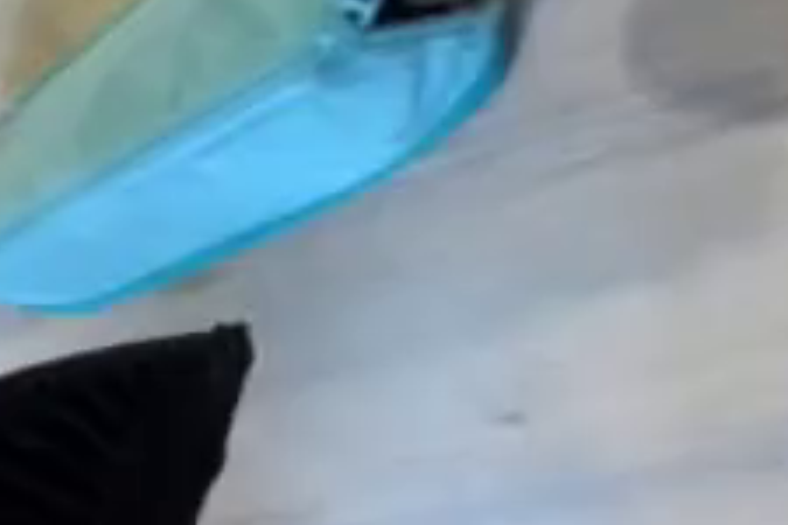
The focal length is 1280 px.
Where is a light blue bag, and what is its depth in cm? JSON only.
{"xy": [306, 54], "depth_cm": 33.0}
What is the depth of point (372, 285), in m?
0.450
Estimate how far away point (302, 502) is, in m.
0.491
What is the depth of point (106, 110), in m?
0.366
